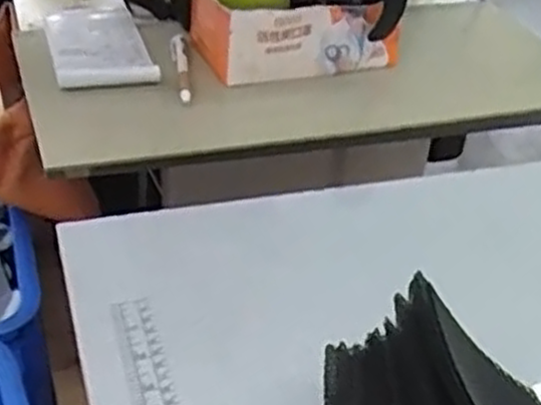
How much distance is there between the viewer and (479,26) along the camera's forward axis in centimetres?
134.8

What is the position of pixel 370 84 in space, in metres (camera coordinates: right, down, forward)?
(0.102, -0.119, 0.791)

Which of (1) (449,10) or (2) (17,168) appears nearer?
(2) (17,168)

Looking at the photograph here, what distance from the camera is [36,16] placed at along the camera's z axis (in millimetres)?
835

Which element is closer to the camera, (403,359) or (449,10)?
(403,359)

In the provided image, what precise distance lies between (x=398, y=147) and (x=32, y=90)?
0.360 meters

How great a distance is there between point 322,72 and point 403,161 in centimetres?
13.0

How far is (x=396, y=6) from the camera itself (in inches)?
29.17

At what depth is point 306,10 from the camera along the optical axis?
0.732 metres

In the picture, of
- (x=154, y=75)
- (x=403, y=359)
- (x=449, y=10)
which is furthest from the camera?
(x=449, y=10)

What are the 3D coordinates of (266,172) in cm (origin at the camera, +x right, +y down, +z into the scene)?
(-0.3, -2.8, 75.5)

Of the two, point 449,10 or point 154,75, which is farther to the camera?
point 449,10

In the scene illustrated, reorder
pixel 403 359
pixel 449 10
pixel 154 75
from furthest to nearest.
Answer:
pixel 449 10 → pixel 154 75 → pixel 403 359

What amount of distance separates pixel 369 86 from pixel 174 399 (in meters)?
0.432

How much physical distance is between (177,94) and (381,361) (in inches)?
15.44

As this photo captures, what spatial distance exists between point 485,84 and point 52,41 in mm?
890

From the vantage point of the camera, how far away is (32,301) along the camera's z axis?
0.736 metres

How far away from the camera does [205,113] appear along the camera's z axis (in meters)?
0.704

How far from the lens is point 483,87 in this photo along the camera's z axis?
4.657 feet

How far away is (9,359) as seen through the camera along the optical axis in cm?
67.4

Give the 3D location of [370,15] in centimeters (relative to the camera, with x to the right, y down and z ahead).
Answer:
(9.6, -17.9, 75.3)

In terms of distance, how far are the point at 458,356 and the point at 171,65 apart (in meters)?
0.488

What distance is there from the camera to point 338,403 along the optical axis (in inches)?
15.03
